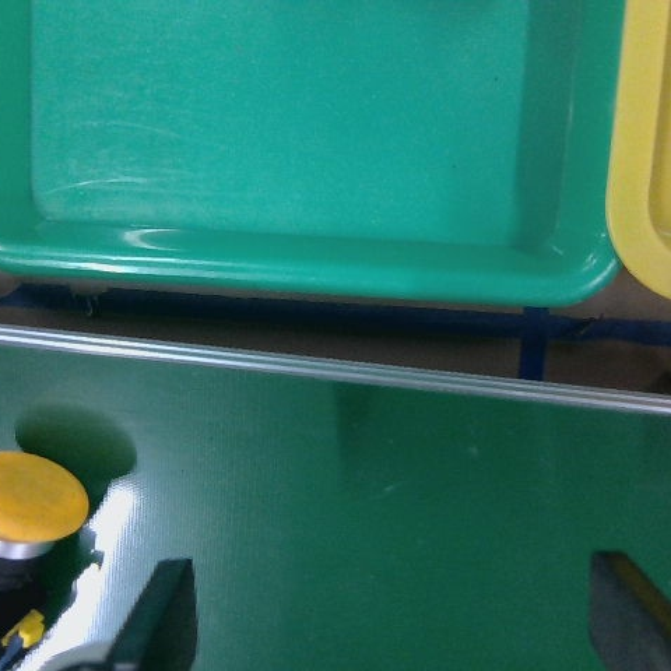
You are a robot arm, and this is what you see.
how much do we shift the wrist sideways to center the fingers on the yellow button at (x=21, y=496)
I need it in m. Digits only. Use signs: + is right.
-0.107

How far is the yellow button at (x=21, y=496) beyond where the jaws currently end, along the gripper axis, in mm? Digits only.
34

